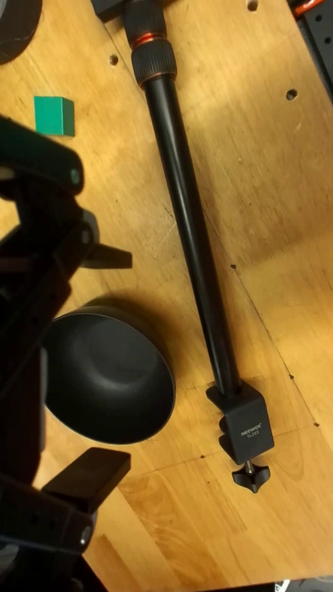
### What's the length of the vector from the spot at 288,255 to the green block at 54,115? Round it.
27 centimetres

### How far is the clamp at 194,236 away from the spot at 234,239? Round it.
5 centimetres

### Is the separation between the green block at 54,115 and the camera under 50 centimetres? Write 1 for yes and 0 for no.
1

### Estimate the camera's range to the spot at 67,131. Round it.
35 centimetres

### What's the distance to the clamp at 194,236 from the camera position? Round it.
32 centimetres

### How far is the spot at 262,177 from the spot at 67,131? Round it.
20 centimetres

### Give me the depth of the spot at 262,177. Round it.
33 centimetres

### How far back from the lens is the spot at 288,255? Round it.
35 centimetres

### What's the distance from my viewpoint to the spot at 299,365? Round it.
38 centimetres

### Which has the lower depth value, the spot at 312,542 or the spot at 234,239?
the spot at 234,239

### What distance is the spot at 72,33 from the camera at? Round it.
33 centimetres

